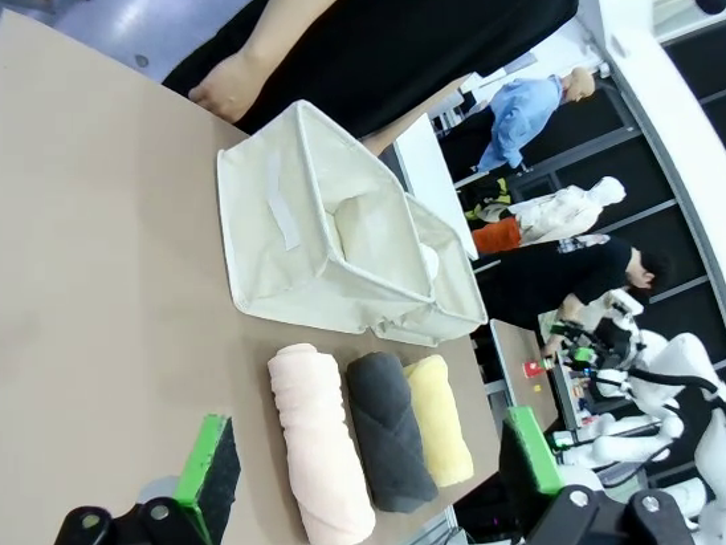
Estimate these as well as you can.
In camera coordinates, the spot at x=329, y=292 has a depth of 53.1cm.
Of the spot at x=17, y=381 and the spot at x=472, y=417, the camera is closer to the spot at x=17, y=381.
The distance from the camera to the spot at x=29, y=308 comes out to 29.5cm.
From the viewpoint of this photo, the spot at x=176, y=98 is 54.1cm away.
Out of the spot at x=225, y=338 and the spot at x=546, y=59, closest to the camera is the spot at x=225, y=338.
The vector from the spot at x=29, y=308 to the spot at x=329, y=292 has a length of 31.5cm.
